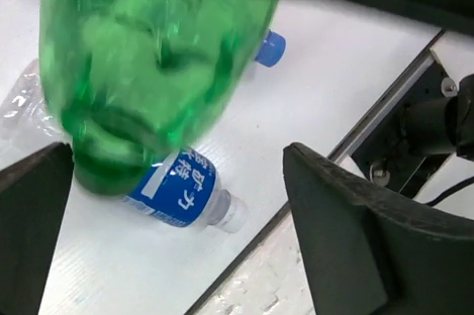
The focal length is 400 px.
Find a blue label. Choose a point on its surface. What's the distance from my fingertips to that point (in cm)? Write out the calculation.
Where the fingertips would meet: at (177, 148), depth ≈ 14.9 cm
Blue label: at (173, 196), depth ≈ 29.2 cm
Ahead = object depth - fingertip depth = 29.2 - 14.9 = 14.3 cm
Right of the fingertips ≈ -0.9 cm
Down from the fingertips ≈ 5.1 cm
Total distance = √(ahead² + right² + down²) = √(14.3² + (-0.9)² + 5.1²) = 15.2 cm
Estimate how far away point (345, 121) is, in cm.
44.3
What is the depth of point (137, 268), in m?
0.331
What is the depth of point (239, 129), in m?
0.388
